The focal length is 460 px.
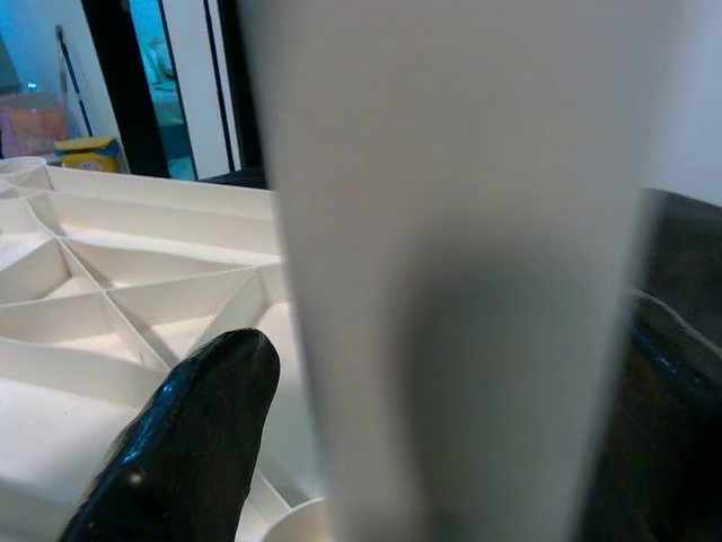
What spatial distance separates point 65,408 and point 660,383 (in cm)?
22.7

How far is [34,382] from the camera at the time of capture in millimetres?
208

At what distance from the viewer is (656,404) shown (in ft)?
0.201

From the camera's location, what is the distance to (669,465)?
5.9 centimetres

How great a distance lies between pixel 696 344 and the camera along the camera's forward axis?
0.213ft

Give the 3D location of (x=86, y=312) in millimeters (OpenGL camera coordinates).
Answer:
(-143, -24, -236)

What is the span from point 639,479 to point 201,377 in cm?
6.4

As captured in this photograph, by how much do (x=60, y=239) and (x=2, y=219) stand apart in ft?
0.169

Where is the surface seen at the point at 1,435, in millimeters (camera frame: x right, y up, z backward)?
(-147, -69, -186)

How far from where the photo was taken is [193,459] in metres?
0.064

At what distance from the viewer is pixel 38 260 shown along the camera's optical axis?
26.3 cm

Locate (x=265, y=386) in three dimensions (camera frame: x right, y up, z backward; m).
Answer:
(-0.019, -0.024, -0.091)

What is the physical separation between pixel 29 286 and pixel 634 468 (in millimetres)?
294

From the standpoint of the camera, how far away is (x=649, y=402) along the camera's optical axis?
0.203 ft

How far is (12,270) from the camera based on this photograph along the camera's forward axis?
24.8 cm

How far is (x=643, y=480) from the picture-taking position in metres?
0.061
